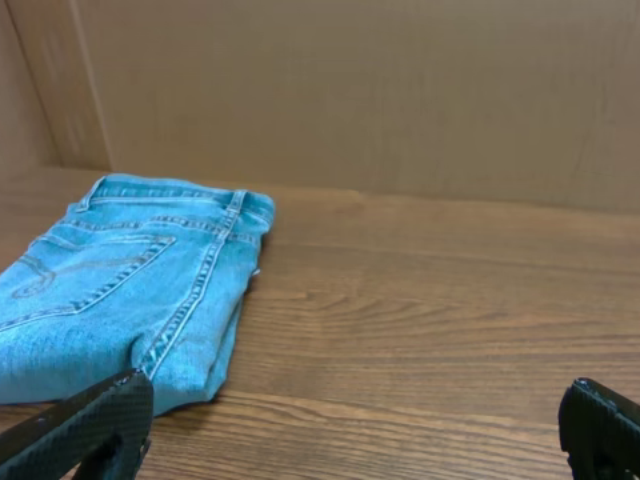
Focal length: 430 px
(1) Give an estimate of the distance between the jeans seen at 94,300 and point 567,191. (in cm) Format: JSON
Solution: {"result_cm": 57.0}
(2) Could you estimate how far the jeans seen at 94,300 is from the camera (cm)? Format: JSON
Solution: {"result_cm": 31.5}
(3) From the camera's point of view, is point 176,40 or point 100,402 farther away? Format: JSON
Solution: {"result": "point 176,40"}
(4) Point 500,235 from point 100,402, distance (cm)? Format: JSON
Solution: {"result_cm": 49.8}
